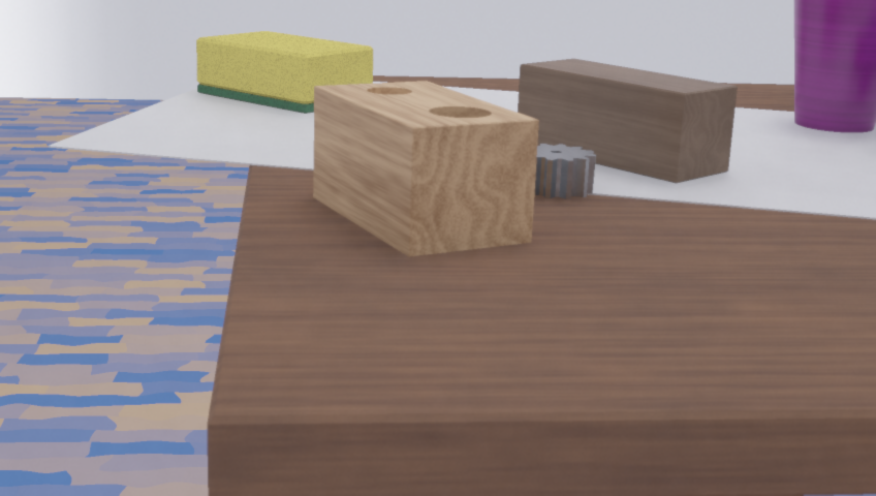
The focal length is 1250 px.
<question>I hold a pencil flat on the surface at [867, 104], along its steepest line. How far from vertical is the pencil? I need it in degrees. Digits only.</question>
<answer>7</answer>
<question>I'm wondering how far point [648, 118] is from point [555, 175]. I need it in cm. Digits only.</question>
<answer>7.8</answer>
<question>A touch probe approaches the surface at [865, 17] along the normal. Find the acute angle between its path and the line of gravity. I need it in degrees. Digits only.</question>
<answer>83</answer>
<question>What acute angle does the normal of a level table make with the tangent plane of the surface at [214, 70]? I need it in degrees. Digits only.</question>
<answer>0</answer>
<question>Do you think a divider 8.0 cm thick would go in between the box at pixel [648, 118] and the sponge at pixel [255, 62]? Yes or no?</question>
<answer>yes</answer>
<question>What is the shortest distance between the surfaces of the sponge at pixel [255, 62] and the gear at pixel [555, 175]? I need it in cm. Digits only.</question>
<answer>21.0</answer>
